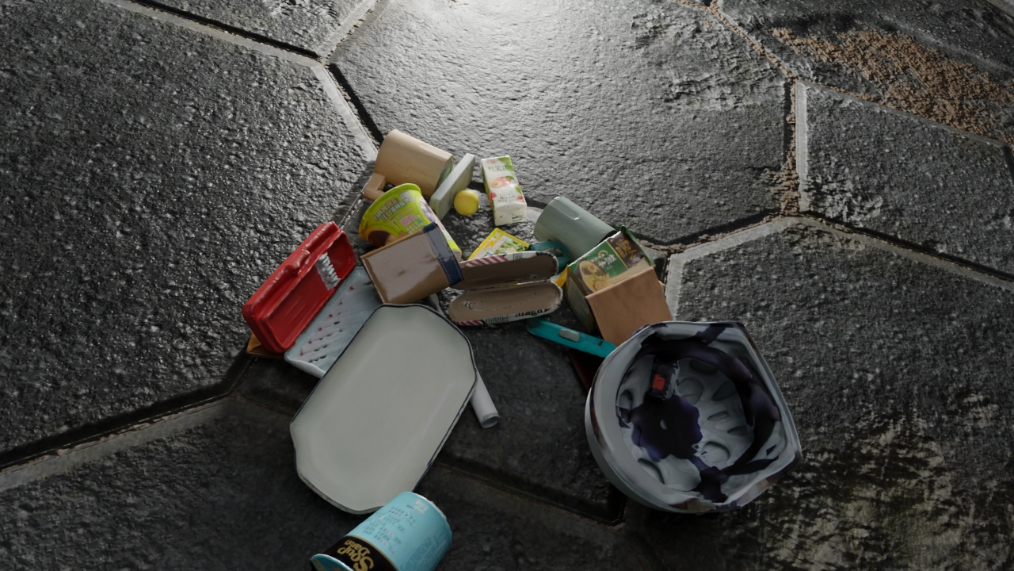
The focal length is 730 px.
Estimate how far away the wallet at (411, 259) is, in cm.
95.9
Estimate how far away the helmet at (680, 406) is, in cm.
87.5
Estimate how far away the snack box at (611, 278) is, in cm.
104.5
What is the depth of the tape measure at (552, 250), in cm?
107.1
